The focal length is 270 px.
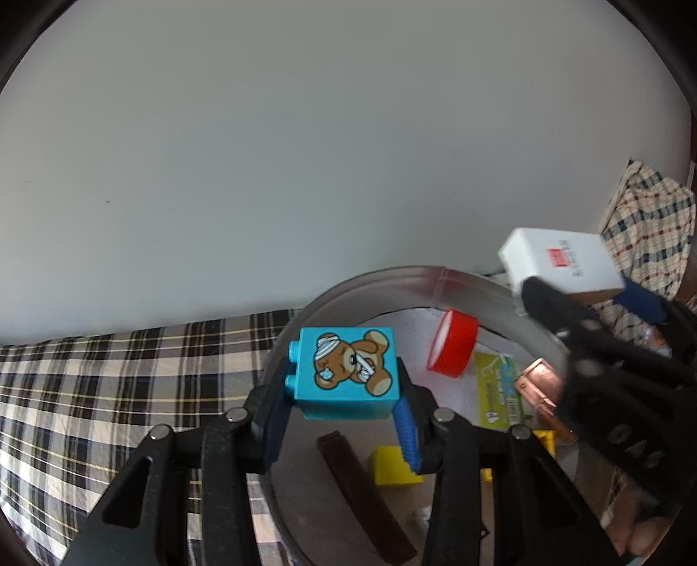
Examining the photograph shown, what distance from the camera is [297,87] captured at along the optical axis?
0.482ft

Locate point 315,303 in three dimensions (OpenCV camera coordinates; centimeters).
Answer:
(-1.7, 0.4, 17.8)

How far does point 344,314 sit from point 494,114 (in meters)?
0.25

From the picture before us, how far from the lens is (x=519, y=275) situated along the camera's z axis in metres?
0.11

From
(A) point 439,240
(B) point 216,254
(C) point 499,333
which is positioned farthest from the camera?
(A) point 439,240

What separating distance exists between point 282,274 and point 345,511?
207mm

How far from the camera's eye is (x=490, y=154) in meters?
0.22

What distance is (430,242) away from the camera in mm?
278

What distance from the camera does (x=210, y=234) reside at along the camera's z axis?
0.668 feet

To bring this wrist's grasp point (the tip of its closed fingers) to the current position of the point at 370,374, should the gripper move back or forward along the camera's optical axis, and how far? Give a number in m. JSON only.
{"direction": "back", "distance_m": 0.038}

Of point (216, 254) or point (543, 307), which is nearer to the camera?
point (543, 307)

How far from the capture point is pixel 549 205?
11.46 inches

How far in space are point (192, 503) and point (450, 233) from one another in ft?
1.13

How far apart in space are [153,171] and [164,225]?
49 millimetres

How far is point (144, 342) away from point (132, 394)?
61 millimetres

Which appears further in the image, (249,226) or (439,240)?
(439,240)

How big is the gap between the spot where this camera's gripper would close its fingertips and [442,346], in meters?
0.09

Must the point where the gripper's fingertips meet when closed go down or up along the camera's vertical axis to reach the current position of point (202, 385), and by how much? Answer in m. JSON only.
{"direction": "down", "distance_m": 0.038}

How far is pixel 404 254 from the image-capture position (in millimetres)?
279

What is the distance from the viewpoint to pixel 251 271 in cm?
23.7

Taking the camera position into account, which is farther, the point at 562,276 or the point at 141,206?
the point at 141,206

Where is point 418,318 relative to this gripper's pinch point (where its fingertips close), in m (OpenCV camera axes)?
(0.075, -0.014, 0.120)

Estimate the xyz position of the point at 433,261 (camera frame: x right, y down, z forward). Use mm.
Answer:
(109, -43, 299)

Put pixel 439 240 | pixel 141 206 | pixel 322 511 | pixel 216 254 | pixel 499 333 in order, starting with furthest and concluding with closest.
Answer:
pixel 439 240, pixel 499 333, pixel 216 254, pixel 141 206, pixel 322 511

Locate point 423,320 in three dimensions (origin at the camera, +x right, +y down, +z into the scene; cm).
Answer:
(8.0, 2.2, 25.0)

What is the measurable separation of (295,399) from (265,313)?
0.610 ft

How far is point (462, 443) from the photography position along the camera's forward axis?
0.06 m
